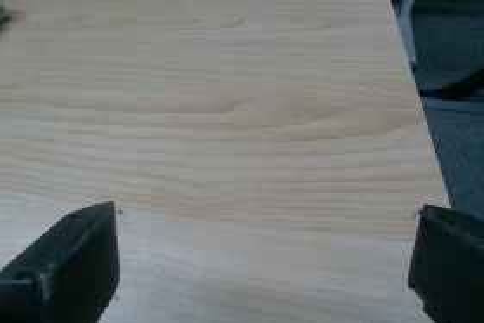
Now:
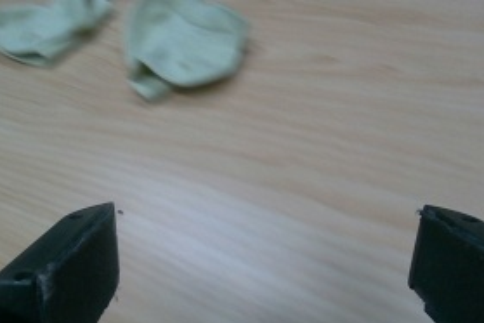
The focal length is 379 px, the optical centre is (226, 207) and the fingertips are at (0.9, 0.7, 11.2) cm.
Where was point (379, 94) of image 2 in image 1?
[118, 35]
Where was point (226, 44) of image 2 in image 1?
out of view
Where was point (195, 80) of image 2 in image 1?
out of view
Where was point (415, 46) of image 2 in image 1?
[154, 4]
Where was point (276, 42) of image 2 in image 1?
[40, 10]
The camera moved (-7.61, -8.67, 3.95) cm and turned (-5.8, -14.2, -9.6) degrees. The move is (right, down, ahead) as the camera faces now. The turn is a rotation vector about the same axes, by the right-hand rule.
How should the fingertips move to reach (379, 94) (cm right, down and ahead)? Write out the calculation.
Match in image 1: (118, 35)
Lens distortion: small
Without the rotation = (118, 35) rotated by (5.8, 14.2, 9.6) degrees = (245, -16)
Disparity in x = 245 - 379 = -134 px
Pixels from centre = 245 - 226 = 19 px
Depth = (focal length × move right - pixels from centre × move ahead) / disparity = (379 × (-7.61) - 19 × 3.95) / (-134) = (-2884.19 - 75.05) / (-134) = -2959.24 / (-134) = 22.1 cm
Right of the camera = (x - centre x) × depth / focal length = (379 - 226) × 22.1 / 379 = 8.9 cm
Down from the camera = (y - centre y) × depth / focal length = (94 - 207) × 22.1 / 379 = -6.6 cm
Offset = (right, down, depth) - fingertips = (8.9, -6.6, 22.1) - (0.9, 0.7, 11.2) = (8.0, -7.3, 10.9) cm
Between the fingers? no
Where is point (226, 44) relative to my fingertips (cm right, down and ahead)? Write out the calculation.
Match in image 1: out of view, so can't triangulate
Depth by eye ≈ 24.5 cm
Right of the camera ≈ 0.0 cm
Down from the camera ≈ -10.7 cm
Offset = (right, down, depth) - fingertips = (0.0, -10.7, 24.5) - (0.9, 0.7, 11.2) = (-0.9, -11.4, 13.3) cm
Between the fingers? no
